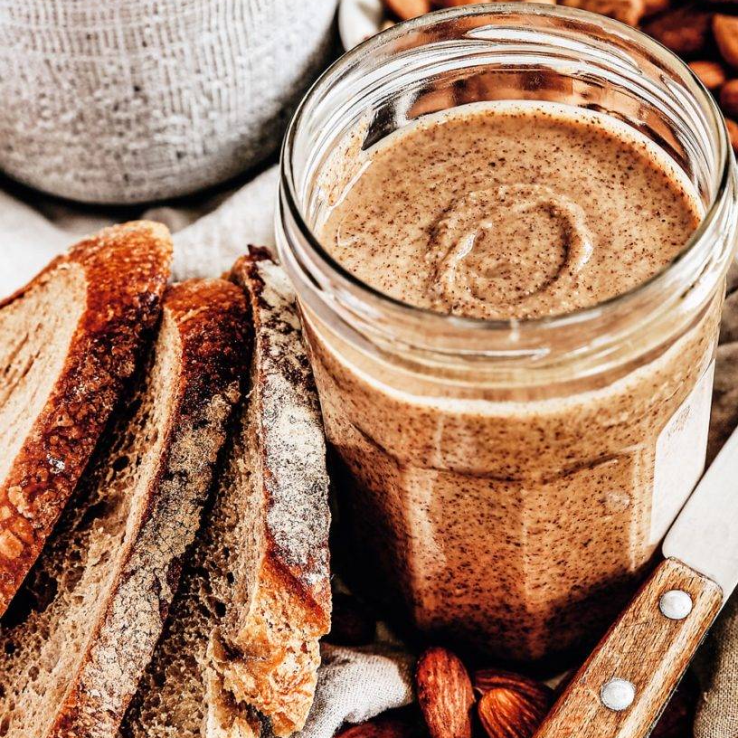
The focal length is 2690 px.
Operator: Ignore everything else; how wide is the almond butter in jar?
(A) 3.1 in
(B) 1.5 in
Robot: (A)
Operator: Give me the range from the camera to the butter knife.
(A) 42.4 in
(B) 20.0 in
(C) 29.1 in
(D) 13.7 in
Robot: (B)
Operator: What's the depth of the crusty bread slice at <236, 606> in this frame?
(A) 20.0 in
(B) 13.8 in
Robot: (A)
